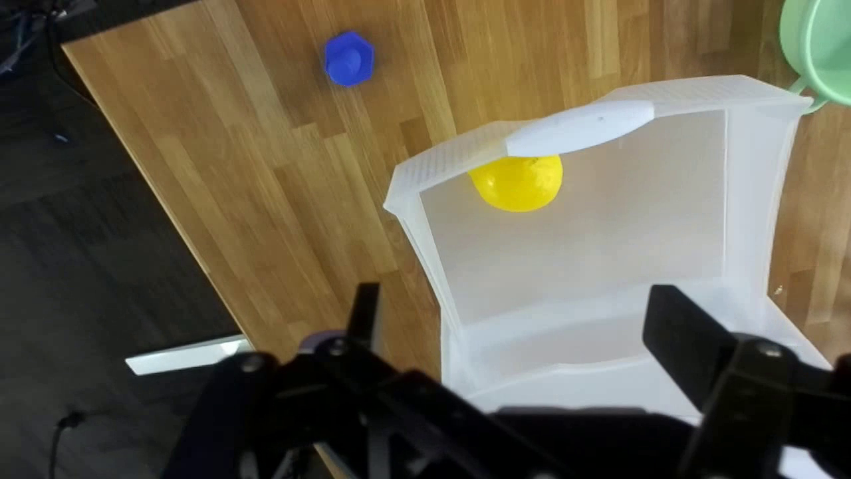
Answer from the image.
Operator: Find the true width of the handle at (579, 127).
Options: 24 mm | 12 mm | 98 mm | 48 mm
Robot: 24 mm
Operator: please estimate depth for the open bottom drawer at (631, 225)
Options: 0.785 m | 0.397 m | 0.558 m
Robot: 0.397 m
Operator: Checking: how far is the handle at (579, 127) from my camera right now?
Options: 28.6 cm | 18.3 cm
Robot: 28.6 cm
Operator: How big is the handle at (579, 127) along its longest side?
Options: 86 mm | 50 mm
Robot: 86 mm
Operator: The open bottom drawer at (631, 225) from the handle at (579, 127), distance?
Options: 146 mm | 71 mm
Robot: 146 mm
